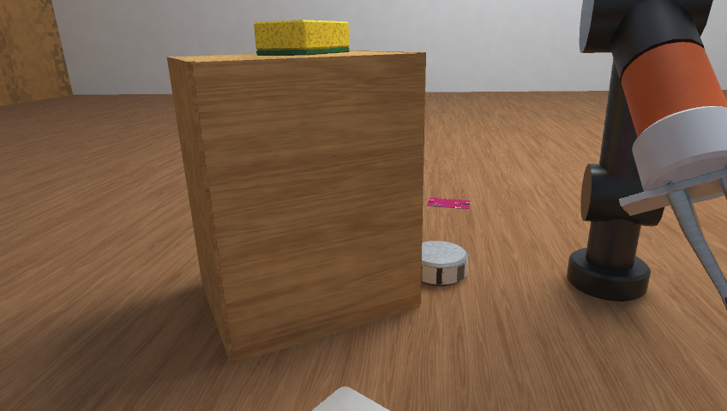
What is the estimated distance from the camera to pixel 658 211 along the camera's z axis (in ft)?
1.859

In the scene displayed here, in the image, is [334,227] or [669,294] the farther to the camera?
[669,294]

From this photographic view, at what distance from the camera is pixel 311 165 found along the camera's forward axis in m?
0.480

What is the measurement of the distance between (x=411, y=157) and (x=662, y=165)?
0.872ft

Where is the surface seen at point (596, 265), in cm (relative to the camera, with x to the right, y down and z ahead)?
(31.1, 8.0, 62.5)

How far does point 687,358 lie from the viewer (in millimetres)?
499

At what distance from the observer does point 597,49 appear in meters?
0.405

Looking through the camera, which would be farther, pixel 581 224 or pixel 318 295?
pixel 581 224

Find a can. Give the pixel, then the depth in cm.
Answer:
(443, 263), 64.5 cm

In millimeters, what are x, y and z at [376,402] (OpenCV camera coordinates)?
(13, 189, 448)

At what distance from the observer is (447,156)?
136.8 centimetres

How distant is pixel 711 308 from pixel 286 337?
526 mm

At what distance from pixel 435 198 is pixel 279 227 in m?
0.581

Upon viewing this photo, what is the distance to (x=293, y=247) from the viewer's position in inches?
19.61

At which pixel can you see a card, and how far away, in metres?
[448,203], 0.978 metres

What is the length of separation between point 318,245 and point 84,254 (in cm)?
49.7

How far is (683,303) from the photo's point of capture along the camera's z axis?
0.600m

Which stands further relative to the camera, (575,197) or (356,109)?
(575,197)

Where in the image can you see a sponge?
(301, 38)

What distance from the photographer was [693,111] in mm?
307
